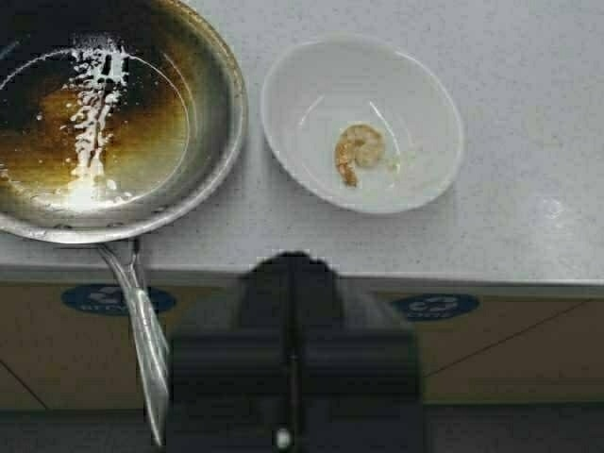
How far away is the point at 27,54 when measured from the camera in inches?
17.86

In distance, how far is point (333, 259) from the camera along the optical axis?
0.459 m

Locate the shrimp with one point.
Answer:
(360, 153)

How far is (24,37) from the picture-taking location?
0.451m

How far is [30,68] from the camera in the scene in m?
0.455

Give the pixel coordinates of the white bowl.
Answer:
[429, 104]
